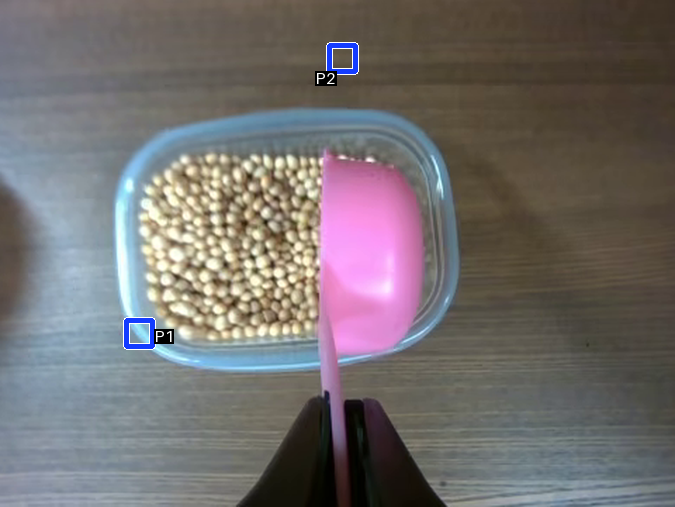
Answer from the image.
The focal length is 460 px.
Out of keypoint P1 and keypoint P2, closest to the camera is keypoint P1.
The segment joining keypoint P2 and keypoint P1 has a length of 20.7 cm.
